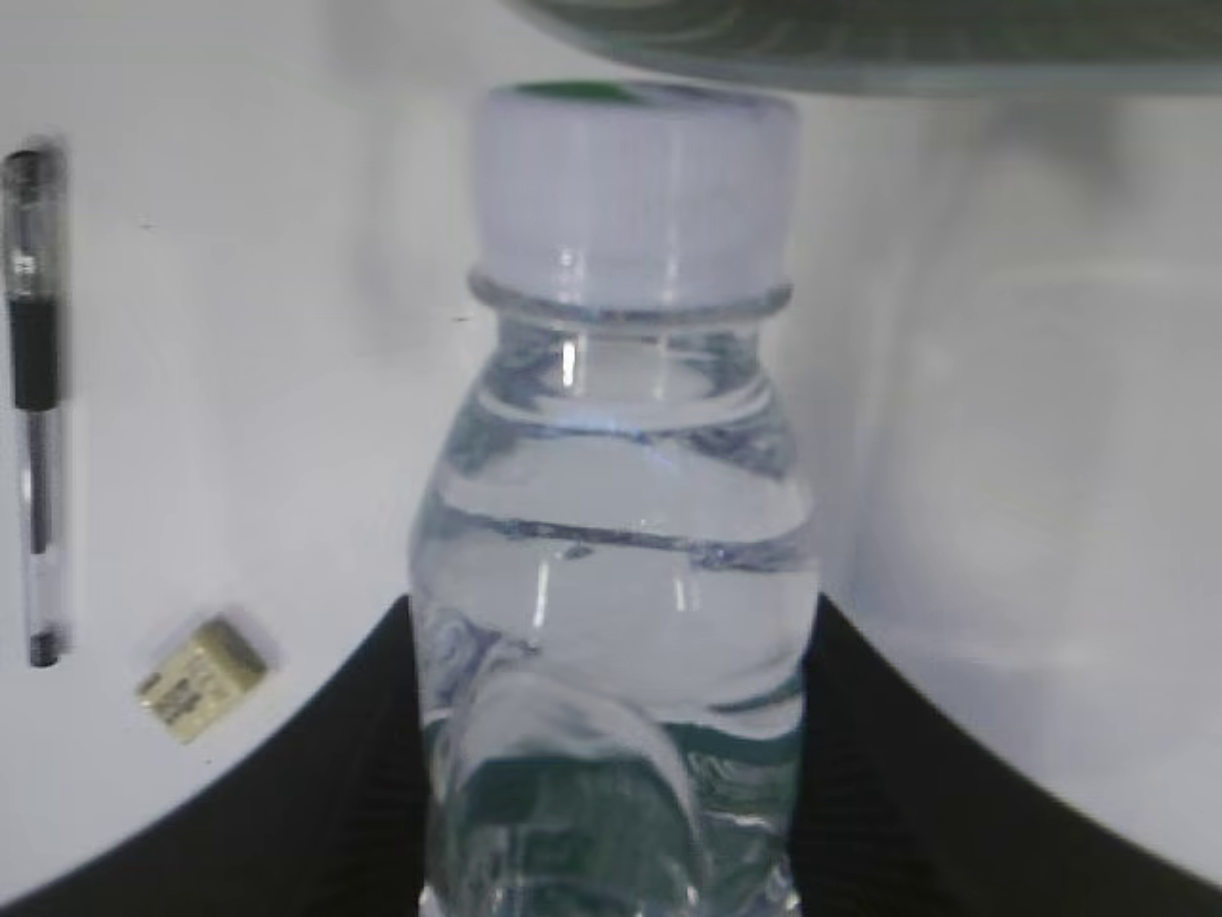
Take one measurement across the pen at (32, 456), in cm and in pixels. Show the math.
Real size ≈ 14.8 cm
Edges: (30, 149), (35, 665)
Apparent size = √((35 − 30)² + (665 − 149)²) = 516 px
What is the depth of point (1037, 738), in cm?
21.3
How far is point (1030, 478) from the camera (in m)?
0.198
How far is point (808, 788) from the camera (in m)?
0.096
